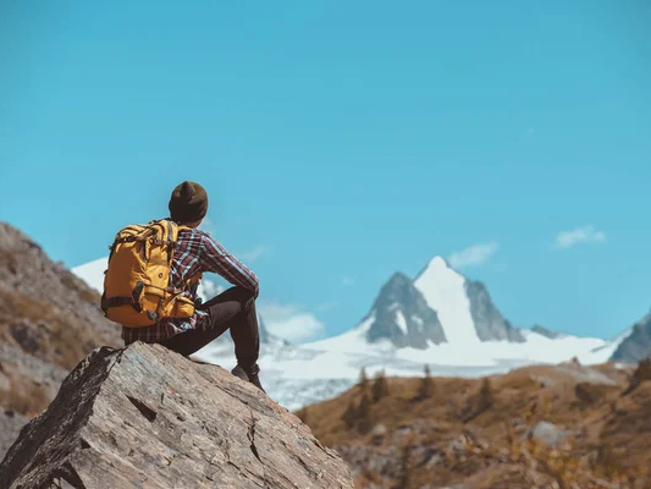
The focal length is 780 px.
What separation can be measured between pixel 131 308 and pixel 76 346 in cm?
7238

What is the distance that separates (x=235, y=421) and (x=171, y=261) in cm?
211

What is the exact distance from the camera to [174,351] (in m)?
10.1

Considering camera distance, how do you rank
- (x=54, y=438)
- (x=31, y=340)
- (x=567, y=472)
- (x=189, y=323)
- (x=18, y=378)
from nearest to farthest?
(x=567, y=472) < (x=54, y=438) < (x=189, y=323) < (x=18, y=378) < (x=31, y=340)

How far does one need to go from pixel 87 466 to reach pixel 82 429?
50cm

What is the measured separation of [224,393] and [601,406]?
76.3 m

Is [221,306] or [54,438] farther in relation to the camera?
[221,306]

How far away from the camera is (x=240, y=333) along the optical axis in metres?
10.8

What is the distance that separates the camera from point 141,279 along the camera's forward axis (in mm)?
9224

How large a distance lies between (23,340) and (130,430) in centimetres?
6702

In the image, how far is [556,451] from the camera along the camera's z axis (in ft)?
23.8

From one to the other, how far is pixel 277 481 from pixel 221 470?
2.88 ft

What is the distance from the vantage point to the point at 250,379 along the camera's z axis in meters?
11.4

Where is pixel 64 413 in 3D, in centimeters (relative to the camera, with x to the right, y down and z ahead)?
(-302, 195, 905)

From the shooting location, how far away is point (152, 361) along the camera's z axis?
925 cm

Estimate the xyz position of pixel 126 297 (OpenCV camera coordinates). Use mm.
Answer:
(-2362, 631, 9290)

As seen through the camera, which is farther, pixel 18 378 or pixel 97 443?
pixel 18 378

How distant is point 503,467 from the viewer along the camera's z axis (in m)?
59.1

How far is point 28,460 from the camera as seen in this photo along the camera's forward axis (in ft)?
29.0

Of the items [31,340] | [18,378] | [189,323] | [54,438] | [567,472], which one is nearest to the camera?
[567,472]

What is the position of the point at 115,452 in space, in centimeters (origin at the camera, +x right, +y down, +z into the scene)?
(-204, 202, 760)

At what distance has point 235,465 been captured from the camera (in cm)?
872

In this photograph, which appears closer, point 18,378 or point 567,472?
point 567,472
